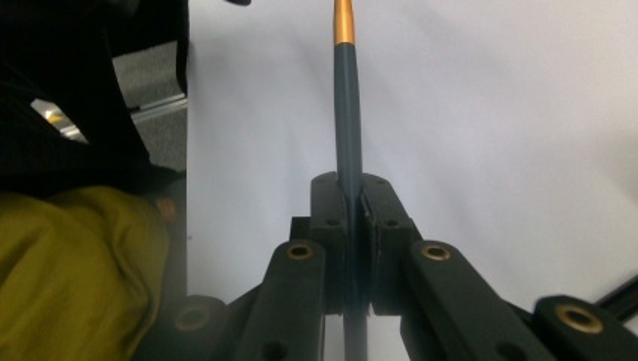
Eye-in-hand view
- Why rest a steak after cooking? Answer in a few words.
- To keep its juices in
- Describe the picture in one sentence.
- A black robot gripper holds a slim dark grey stick with a gold-coloured end over a plain white surface, with yellow-green fabric and dark shapes at the left.
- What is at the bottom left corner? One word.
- Cloth
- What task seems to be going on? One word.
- Gripping
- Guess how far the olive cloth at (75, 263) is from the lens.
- ~258 mm
